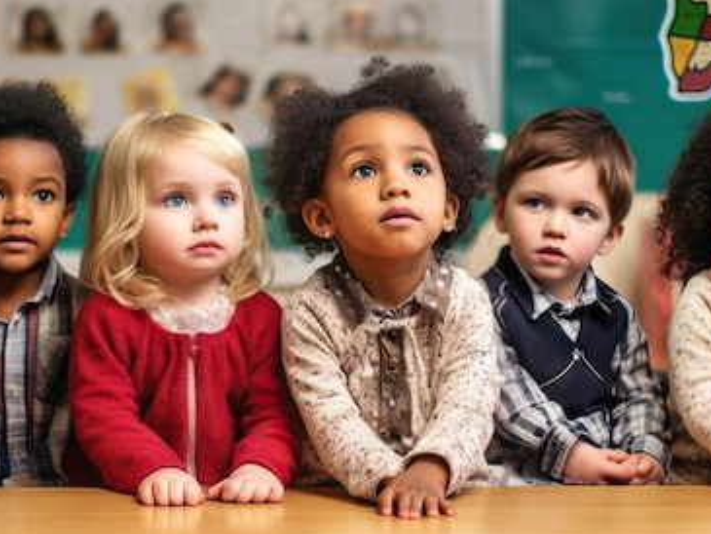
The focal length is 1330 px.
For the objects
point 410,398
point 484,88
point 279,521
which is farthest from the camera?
point 484,88

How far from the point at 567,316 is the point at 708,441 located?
1.13 feet

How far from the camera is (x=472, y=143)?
5.94ft

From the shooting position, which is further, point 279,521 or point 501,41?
point 501,41

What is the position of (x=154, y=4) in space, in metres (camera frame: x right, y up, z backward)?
(-0.55, 0.71, -3.62)

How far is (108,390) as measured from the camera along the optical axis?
172cm

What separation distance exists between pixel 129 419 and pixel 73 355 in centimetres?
13

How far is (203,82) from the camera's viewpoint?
3.63 meters

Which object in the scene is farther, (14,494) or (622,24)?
(622,24)

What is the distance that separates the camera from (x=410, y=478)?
152 cm

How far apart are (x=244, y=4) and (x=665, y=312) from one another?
4.72 ft

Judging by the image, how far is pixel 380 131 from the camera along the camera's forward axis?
5.62 ft

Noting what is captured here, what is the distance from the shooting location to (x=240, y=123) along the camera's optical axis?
143 inches

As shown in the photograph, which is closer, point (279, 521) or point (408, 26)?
point (279, 521)

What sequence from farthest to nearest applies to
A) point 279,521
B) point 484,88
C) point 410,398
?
point 484,88 > point 410,398 > point 279,521

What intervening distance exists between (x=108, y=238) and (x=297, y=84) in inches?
75.4

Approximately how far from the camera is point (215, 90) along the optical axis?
3.63 m

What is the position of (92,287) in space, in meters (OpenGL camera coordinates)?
(-0.36, -0.03, -1.80)

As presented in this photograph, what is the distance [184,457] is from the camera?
1774 millimetres

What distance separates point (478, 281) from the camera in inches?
75.6

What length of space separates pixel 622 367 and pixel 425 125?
533 mm

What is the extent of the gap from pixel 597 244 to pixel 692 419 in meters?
0.36

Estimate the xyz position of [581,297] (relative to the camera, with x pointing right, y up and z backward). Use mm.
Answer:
(345, -46, -2061)
